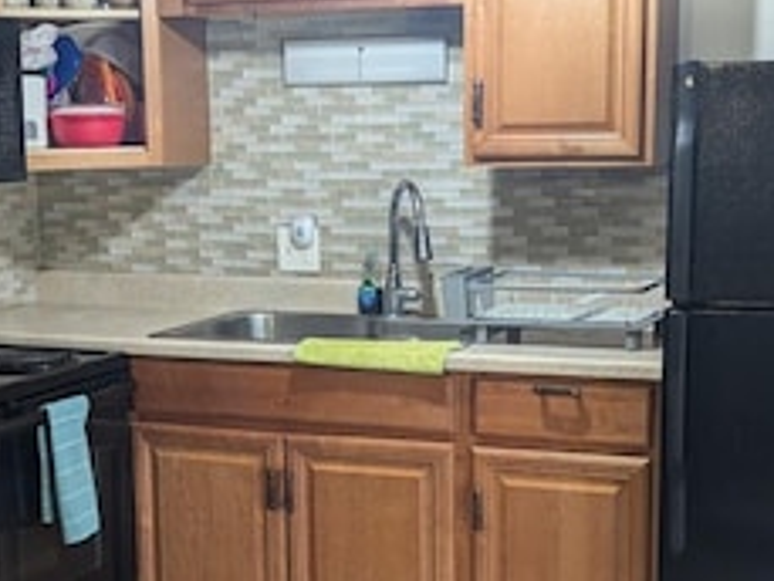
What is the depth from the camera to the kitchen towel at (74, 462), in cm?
346.0
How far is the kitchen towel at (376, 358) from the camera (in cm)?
344.5
